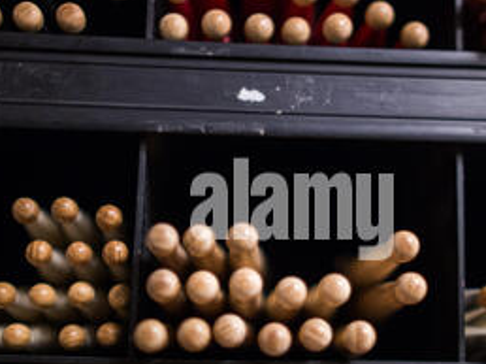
Please determine how far apart the bundle of drumsticks at (x=277, y=317) and the drumstick at (x=387, y=263) are. Round it. Write numbers in words.

five centimetres

